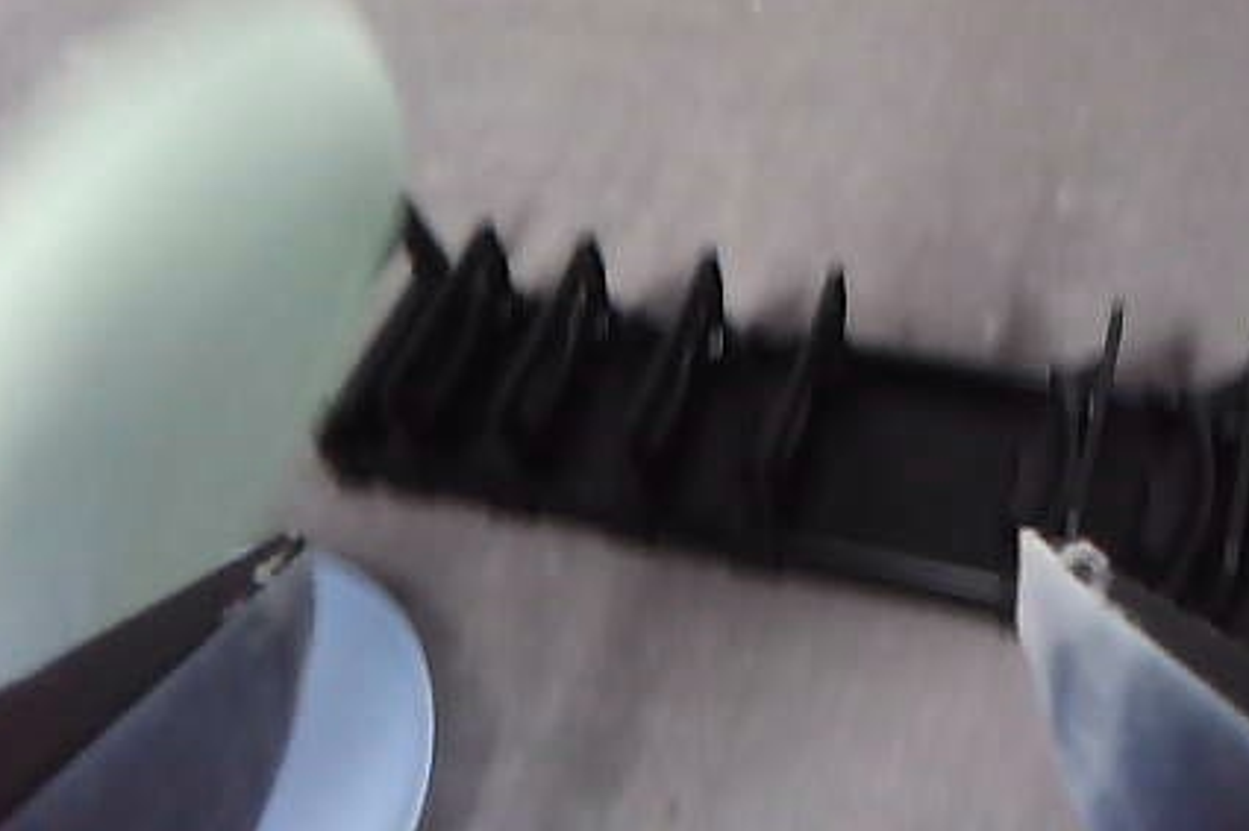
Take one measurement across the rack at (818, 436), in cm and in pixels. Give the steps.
Physical size ~ 12.0 cm
Opposite edges: (793, 570), (827, 276)
Size in the image = sqrt((827 - 793)**2 + (570 - 276)**2) = 296 px
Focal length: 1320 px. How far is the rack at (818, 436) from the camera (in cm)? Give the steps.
Depth = focal length * physical size / size in the image = 1320 * 12.0 / 296 = 53.5 cm
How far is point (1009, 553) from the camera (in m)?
0.52
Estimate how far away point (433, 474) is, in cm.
58.9
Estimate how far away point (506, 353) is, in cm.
62.2
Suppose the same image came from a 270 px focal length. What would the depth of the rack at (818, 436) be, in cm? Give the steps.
Depth = focal length * physical size / size in the image = 270 * 12.0 / 296 = 10.9 cm
